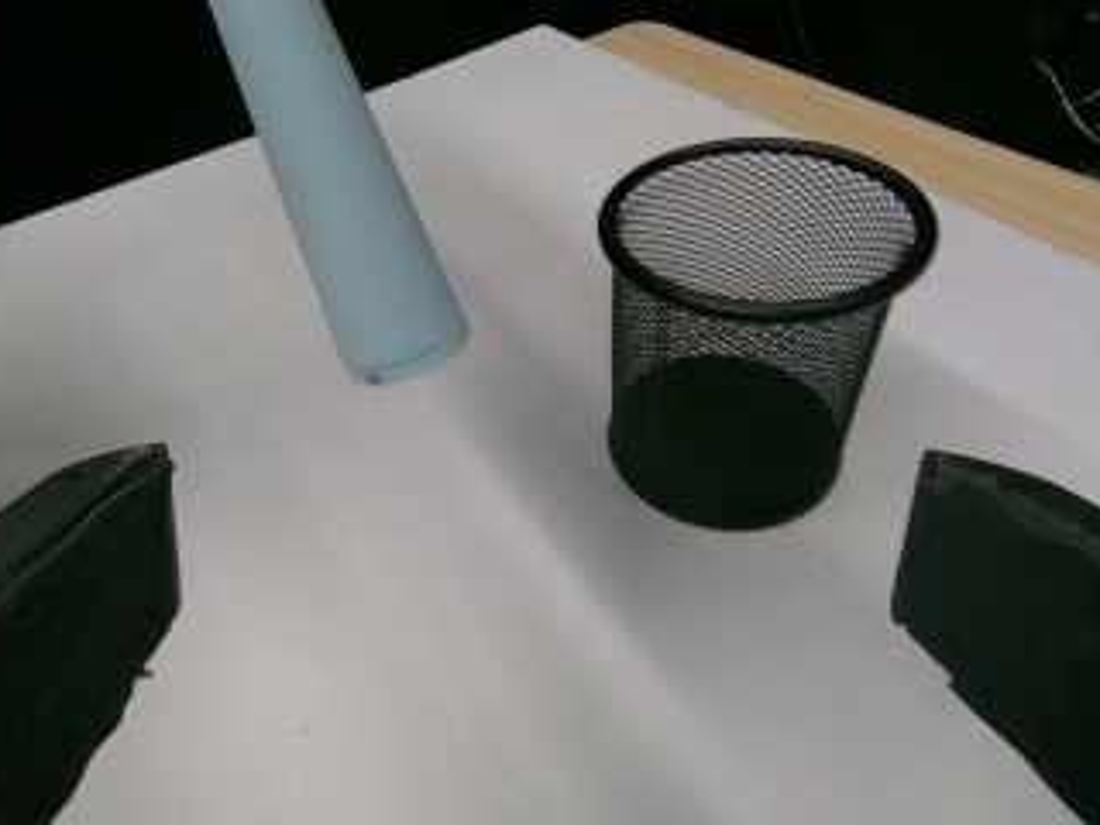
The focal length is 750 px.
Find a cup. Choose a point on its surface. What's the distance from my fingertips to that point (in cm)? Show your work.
Where the fingertips would meet: pixel (518, 469), depth ≈ 11.2 cm
Cup: pixel (768, 232), depth ≈ 24.3 cm
Forward = object depth - fingertip depth = 24.3 - 11.2 = 13.1 cm
Right of the fingertips ≈ 9.2 cm
Down from the fingertips ≈ -6.8 cm
Straight-line distance = √(forward² + right² + down²) = √(13.1² + 9.2² + (-6.8)²) = 17.4 cm
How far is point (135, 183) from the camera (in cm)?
49.0
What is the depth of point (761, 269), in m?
0.251
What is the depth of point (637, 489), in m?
0.265
